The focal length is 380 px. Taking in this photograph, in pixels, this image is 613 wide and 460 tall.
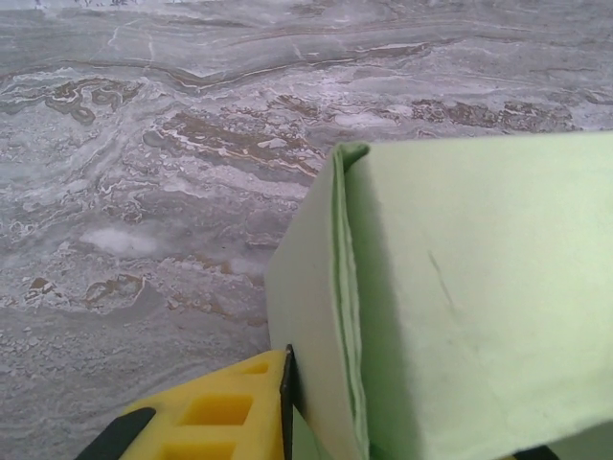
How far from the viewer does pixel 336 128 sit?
231 mm

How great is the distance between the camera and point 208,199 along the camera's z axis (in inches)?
7.30

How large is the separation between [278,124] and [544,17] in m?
0.341

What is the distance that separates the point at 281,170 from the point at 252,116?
51 mm

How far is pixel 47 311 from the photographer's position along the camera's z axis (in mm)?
142

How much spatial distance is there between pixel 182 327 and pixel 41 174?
11.5 cm

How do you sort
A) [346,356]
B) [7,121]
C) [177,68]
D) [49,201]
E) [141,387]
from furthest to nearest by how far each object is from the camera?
[177,68] → [7,121] → [49,201] → [141,387] → [346,356]

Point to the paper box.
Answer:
[460,287]

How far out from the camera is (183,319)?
0.477ft

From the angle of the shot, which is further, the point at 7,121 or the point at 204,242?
the point at 7,121

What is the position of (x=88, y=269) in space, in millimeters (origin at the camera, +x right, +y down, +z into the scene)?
(-93, 16, 155)

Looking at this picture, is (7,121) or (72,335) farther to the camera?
(7,121)

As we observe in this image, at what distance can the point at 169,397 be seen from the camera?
0.067 meters

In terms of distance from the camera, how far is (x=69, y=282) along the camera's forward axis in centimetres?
15.1

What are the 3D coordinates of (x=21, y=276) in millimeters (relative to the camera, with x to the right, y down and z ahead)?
(-117, 19, 150)

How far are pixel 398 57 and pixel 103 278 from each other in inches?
10.38

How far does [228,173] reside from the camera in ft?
0.649

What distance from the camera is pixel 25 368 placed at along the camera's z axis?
12.9cm
